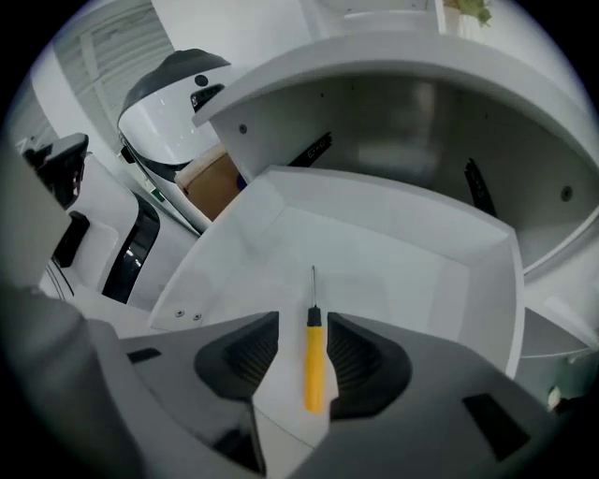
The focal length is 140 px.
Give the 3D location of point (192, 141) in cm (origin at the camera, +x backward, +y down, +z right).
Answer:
(-35.4, -34.7, -37.8)

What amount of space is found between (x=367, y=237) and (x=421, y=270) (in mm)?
83

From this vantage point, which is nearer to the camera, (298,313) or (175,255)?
(298,313)

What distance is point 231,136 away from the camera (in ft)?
0.53

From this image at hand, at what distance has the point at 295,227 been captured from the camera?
0.23m

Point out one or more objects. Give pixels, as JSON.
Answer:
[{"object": "screwdriver", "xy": [314, 370]}]

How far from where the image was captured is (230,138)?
0.16 m

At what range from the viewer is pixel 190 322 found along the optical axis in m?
0.17

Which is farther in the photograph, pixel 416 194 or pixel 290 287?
pixel 290 287

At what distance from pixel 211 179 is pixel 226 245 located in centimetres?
17.0

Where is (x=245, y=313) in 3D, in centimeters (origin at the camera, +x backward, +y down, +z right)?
(-17.9, 10.2, -7.9)

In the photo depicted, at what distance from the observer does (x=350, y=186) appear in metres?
0.15

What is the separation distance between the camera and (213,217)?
303mm

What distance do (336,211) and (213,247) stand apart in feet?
0.60

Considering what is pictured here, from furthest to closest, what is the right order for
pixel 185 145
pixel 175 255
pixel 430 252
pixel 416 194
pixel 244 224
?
pixel 175 255, pixel 185 145, pixel 244 224, pixel 430 252, pixel 416 194

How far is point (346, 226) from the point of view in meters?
0.20

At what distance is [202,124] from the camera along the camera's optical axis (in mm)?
351

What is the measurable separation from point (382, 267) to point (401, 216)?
0.07 meters
